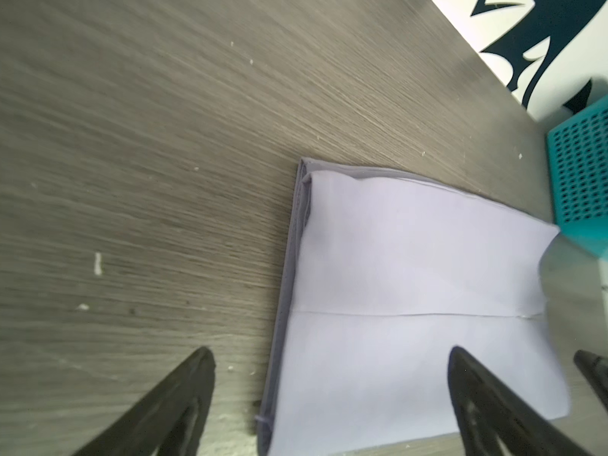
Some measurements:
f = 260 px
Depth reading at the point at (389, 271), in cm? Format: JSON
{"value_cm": 18.9}
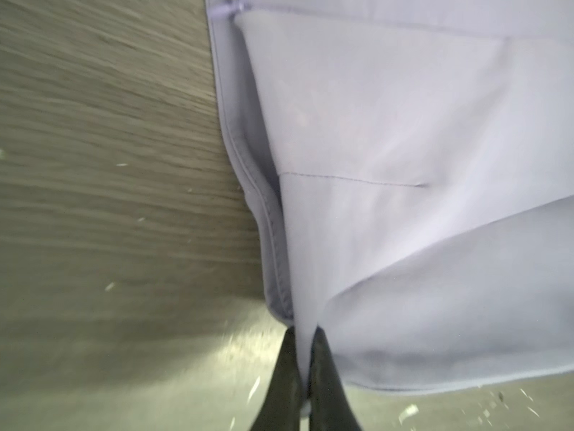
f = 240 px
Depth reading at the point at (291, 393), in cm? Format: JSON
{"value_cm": 6.4}
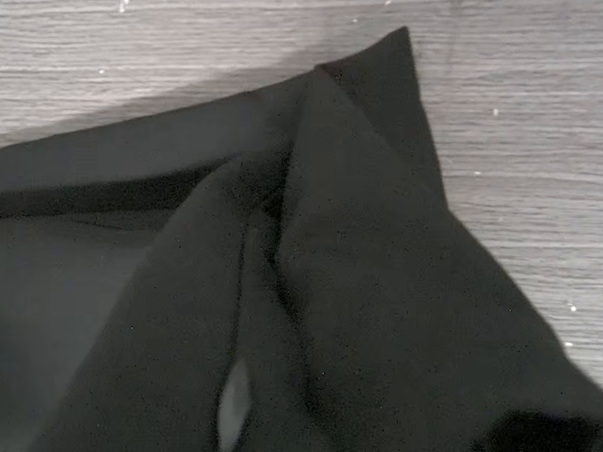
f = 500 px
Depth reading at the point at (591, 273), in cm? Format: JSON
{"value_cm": 21.4}
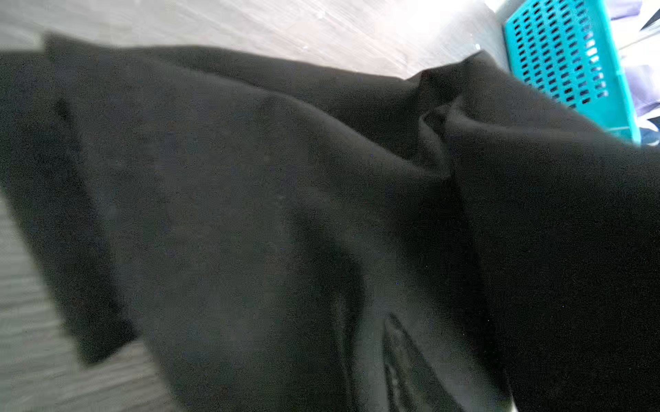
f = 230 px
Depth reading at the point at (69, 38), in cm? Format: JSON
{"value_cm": 6.9}
